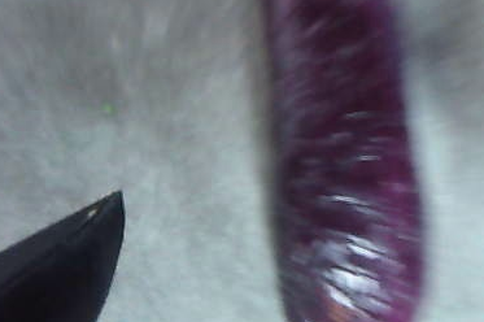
* **wrist-cam gripper alignment to the eggplant at pixel column 345, row 209 (millimetres; count right and up as positive):** 5, -5
* **camera depth of the eggplant at pixel column 345, row 209 (millimetres):** 142
